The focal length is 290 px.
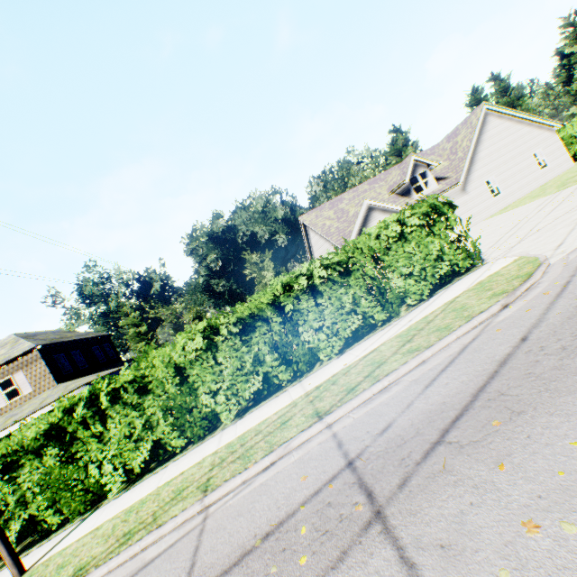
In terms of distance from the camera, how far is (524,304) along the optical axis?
20.3 feet

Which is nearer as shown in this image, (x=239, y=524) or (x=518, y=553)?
(x=518, y=553)

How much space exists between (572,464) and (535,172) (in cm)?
2841

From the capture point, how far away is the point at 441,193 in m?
21.1

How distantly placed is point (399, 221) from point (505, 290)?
4295 millimetres

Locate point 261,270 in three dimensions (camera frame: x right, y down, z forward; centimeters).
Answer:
(-314, -211, 3294)

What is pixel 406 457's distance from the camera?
12.8 feet

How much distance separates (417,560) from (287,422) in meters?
4.29

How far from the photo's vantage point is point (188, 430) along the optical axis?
8508 mm

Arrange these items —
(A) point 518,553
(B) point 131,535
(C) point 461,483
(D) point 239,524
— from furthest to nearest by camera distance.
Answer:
1. (B) point 131,535
2. (D) point 239,524
3. (C) point 461,483
4. (A) point 518,553

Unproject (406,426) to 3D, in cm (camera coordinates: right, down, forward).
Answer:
(183, 216, 450)

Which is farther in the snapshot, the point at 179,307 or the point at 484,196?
the point at 179,307

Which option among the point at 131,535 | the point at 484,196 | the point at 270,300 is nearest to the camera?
the point at 131,535

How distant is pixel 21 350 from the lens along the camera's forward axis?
1956 centimetres

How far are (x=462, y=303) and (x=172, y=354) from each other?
851 centimetres

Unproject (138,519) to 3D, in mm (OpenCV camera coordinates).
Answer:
(-3201, 4931, 6152)

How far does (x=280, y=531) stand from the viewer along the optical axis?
3.87m

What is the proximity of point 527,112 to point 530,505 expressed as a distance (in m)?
106

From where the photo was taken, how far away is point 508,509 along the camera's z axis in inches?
104

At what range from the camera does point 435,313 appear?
324 inches

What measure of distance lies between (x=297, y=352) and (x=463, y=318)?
4.66 metres

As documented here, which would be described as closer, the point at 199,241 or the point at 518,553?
the point at 518,553

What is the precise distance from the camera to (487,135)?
2256 cm
